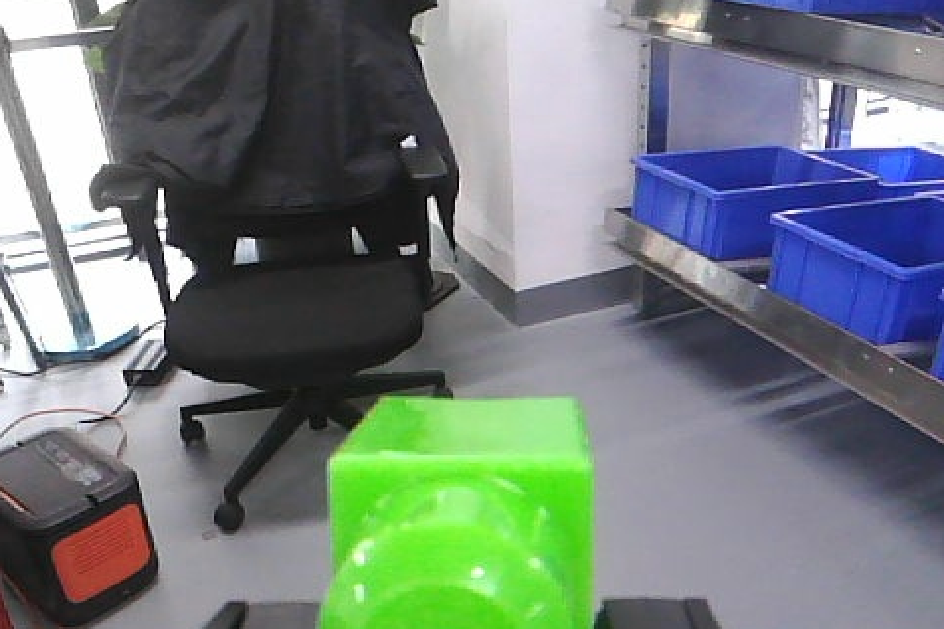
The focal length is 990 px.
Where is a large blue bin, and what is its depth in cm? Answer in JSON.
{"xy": [711, 198], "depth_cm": 206.2}
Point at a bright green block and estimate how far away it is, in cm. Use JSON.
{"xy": [456, 614], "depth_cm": 9.0}
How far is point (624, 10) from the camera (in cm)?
216.1
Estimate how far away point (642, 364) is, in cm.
244.0
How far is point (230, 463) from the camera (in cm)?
219.2
